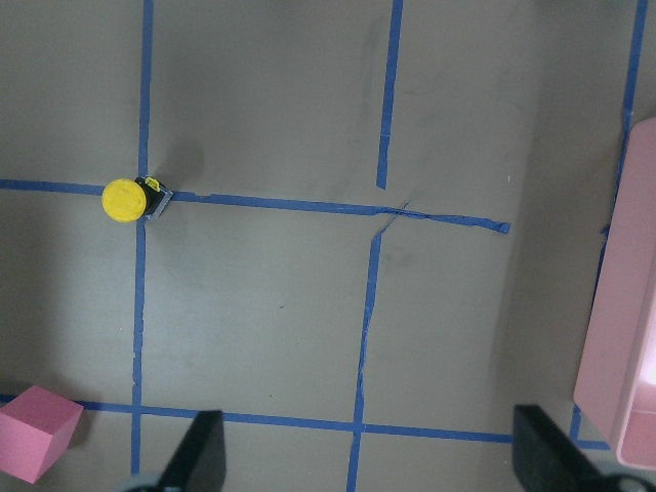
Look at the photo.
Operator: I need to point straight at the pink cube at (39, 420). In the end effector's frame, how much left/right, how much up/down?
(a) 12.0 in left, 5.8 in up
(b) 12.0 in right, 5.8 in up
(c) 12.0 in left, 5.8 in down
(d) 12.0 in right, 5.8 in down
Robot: c
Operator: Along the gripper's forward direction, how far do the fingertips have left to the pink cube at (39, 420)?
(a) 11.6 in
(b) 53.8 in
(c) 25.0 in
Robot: a
